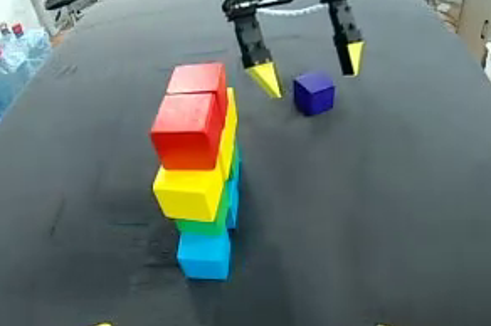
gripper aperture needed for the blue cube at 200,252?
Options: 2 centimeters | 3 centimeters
3 centimeters
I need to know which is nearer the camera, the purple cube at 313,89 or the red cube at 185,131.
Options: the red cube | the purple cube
the red cube
